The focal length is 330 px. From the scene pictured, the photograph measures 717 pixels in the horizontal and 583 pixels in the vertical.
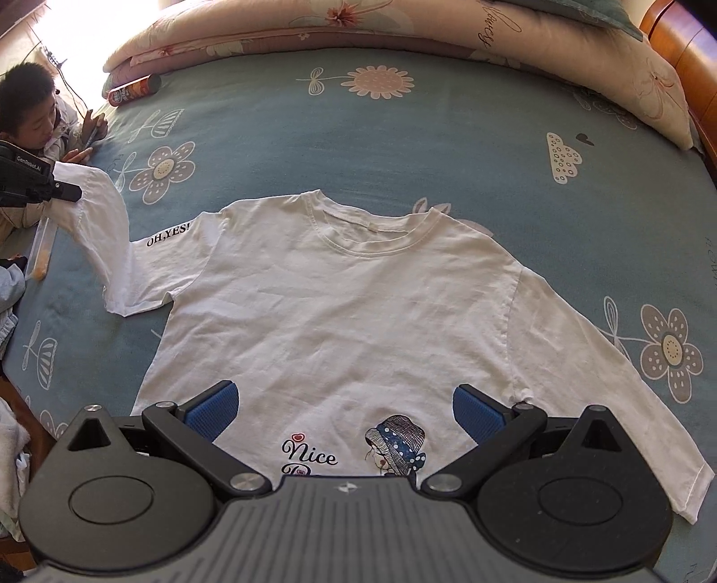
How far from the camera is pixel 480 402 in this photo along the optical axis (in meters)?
0.11

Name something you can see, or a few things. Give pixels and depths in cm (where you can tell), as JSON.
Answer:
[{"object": "rolled quilt", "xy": [403, 27], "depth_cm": 53.9}, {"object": "person", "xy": [32, 120]}, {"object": "white long-sleeved shirt", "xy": [358, 309], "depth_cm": 40.0}, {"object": "blue flowered bedspread", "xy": [403, 148], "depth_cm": 49.4}]

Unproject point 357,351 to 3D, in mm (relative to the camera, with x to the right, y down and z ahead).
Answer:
(13, 49, 383)

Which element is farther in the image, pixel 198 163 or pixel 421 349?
pixel 198 163

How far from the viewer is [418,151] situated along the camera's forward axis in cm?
48.8

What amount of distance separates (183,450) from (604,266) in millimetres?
523

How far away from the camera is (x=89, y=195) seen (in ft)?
0.90

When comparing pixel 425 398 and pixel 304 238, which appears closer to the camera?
pixel 425 398

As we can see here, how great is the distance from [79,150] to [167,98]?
0.29 meters

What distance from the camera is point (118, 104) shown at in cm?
75.8

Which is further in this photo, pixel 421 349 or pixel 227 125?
pixel 227 125

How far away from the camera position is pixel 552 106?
507 mm

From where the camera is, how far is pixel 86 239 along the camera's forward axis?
0.28m

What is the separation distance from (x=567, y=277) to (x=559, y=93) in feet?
1.67

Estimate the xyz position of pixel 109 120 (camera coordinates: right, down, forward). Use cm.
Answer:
(-76.7, -60.8, 74.8)

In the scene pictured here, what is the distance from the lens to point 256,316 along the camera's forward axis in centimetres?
41.8

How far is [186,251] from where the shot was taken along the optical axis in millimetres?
469

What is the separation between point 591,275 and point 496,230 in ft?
0.51
